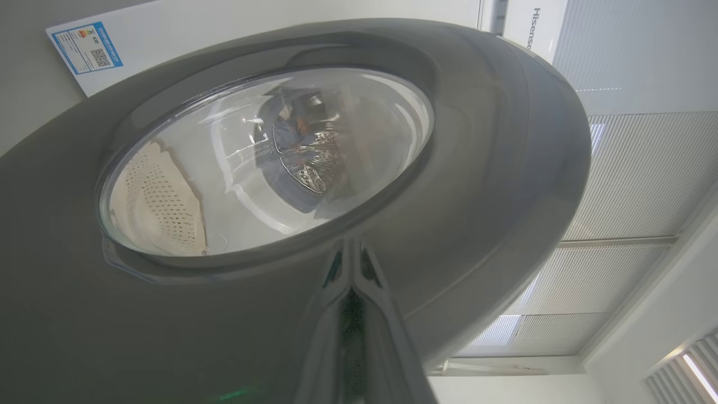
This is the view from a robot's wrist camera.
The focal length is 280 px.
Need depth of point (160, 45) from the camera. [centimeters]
~40.4 cm
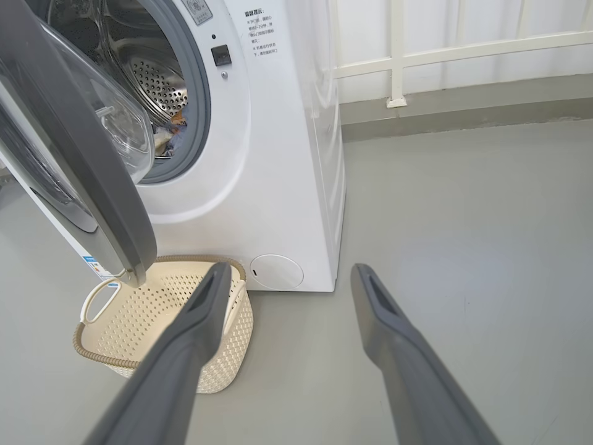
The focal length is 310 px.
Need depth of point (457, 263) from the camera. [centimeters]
~61.7 cm
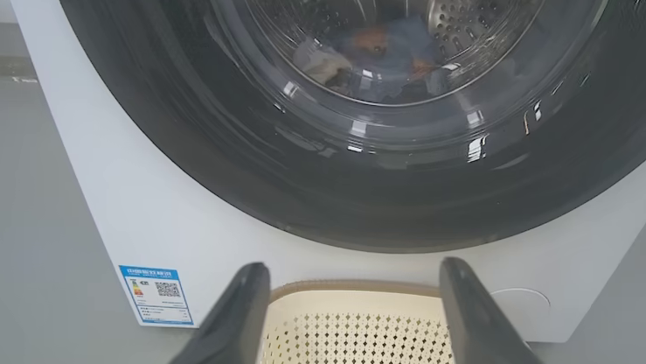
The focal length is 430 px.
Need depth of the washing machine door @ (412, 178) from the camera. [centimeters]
~36.6 cm
